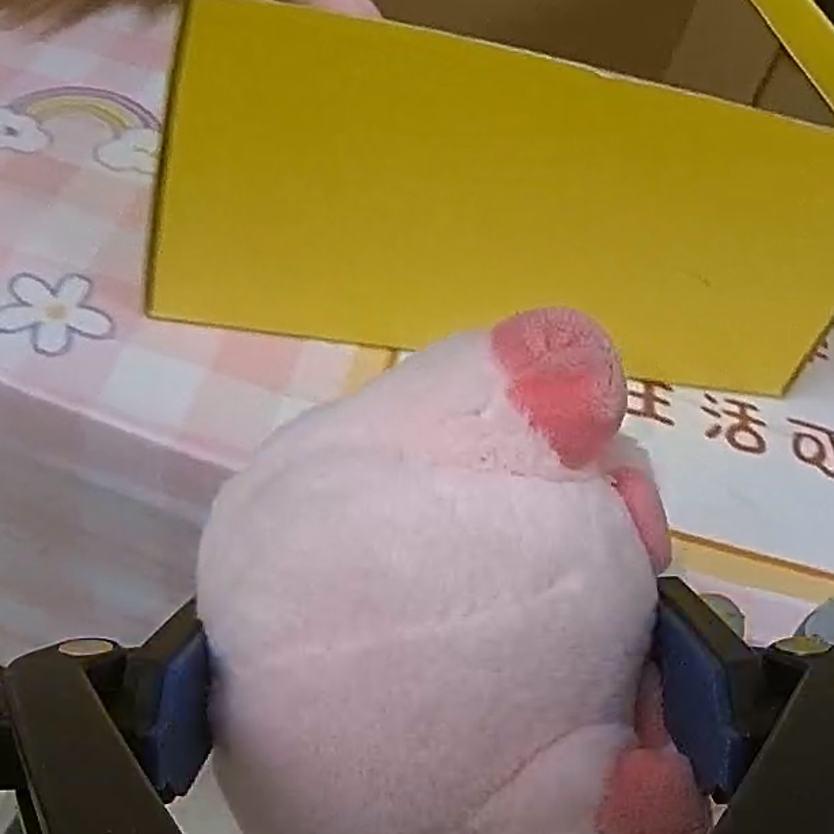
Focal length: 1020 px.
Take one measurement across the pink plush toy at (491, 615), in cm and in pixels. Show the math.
Actual span ≈ 5.7 cm
Edge pixels: (211, 654), (658, 593)
Apparent span = sqrt((658 - 211)^2 + (654 - 593)^2) = 451 px
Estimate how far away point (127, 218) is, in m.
0.357
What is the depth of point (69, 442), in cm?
29.7
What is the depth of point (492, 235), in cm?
32.1
